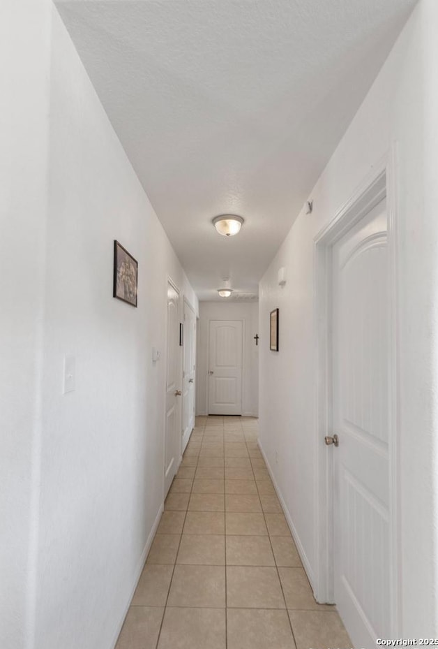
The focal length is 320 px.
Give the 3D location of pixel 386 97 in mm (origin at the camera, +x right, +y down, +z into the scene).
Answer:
(561, -758, 1082)

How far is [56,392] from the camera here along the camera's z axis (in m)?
0.95

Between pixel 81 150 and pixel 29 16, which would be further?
pixel 81 150

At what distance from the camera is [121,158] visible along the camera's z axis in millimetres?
1593

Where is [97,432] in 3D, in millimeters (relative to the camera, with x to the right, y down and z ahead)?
(-491, 434, 1296)

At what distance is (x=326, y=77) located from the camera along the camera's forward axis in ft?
3.81

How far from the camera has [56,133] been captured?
0.95m

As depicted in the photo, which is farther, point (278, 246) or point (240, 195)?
point (278, 246)

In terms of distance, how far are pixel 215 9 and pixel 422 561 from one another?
1.60 meters

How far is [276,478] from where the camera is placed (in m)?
3.17

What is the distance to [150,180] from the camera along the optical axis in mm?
1925

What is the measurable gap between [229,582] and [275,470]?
4.78 ft

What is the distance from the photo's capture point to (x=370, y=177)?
1189 millimetres

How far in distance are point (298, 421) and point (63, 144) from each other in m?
2.11

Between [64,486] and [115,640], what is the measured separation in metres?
1.05

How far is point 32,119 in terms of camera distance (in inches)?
32.9

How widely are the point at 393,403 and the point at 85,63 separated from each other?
1523 millimetres

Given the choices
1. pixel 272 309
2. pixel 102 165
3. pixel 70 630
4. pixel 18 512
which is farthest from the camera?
pixel 272 309

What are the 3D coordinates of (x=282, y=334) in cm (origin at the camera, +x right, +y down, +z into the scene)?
(58, 9, 298)

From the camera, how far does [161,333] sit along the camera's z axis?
2.63m

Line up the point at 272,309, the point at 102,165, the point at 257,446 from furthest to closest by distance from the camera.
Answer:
the point at 257,446
the point at 272,309
the point at 102,165

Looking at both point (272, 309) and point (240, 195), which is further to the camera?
point (272, 309)

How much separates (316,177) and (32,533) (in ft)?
6.67
